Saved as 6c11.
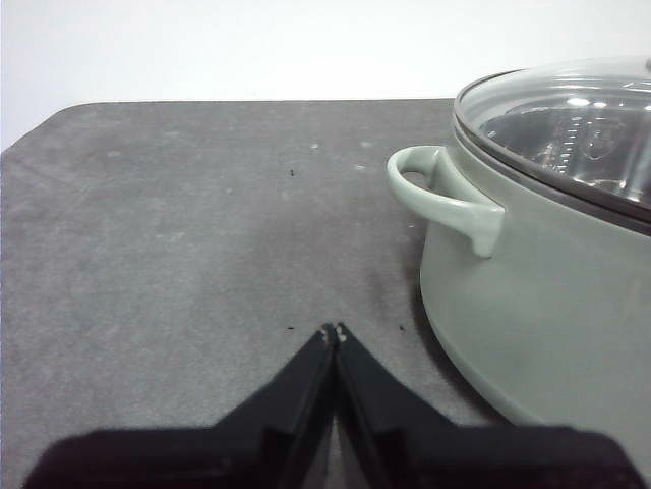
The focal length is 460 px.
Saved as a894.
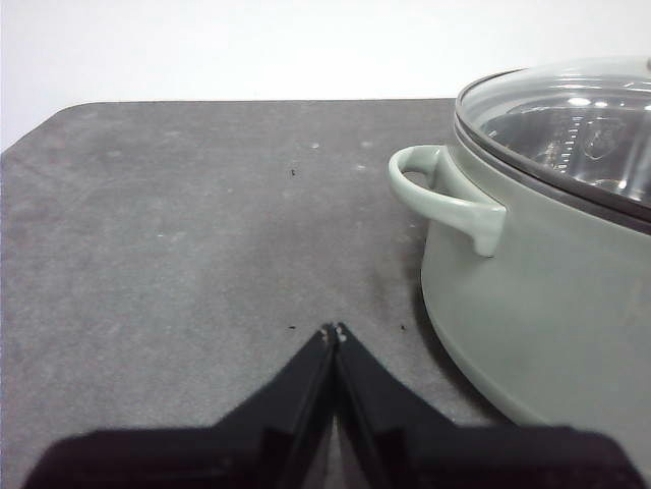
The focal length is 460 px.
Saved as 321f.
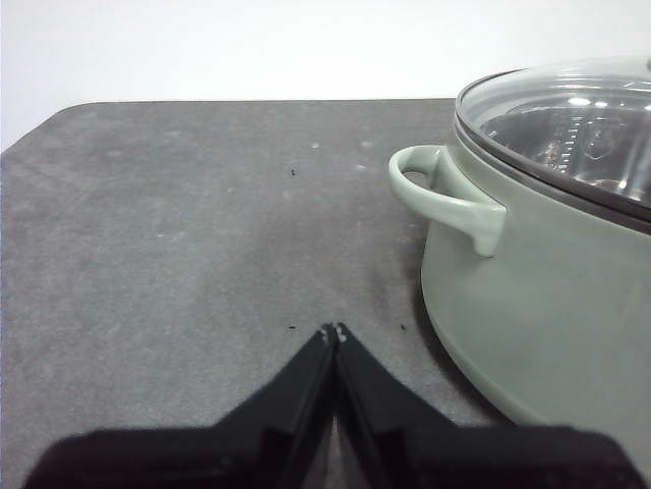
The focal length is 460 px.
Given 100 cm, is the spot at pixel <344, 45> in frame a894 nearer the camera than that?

yes

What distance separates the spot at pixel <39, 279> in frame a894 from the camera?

34.6 cm

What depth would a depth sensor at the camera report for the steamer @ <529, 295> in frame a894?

19.4 cm

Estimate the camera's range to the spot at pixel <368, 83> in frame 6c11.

74.0 cm

